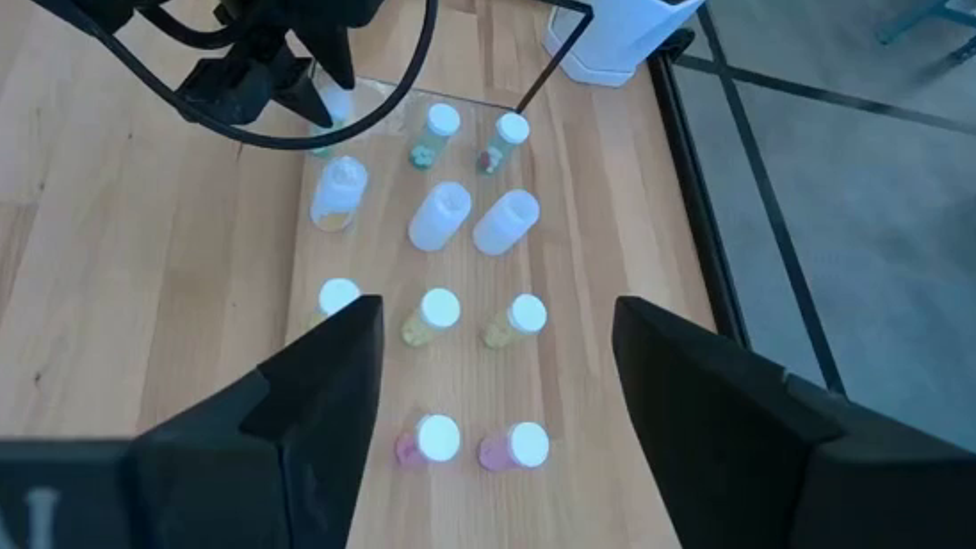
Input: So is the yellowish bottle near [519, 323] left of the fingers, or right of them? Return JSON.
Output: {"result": "right"}
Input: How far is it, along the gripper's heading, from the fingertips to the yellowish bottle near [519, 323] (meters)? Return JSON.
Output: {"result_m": 0.25}
